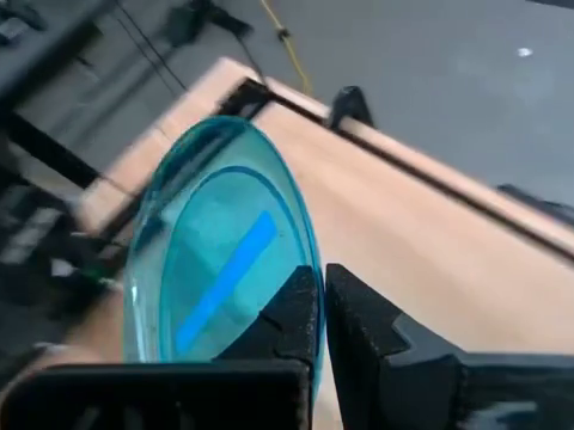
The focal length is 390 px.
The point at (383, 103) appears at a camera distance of one thousand six hundred twenty-five millimetres.
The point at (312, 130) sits four hundred thirty-five millimetres from the camera.
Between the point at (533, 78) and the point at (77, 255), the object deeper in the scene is the point at (533, 78).
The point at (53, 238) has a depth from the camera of three hundred twenty-five millimetres.
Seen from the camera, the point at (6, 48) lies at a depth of six hundred twenty-seven millimetres.
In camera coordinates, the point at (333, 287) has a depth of eighty-eight millimetres.
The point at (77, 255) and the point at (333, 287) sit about four hundred eighty-six millimetres from each other.
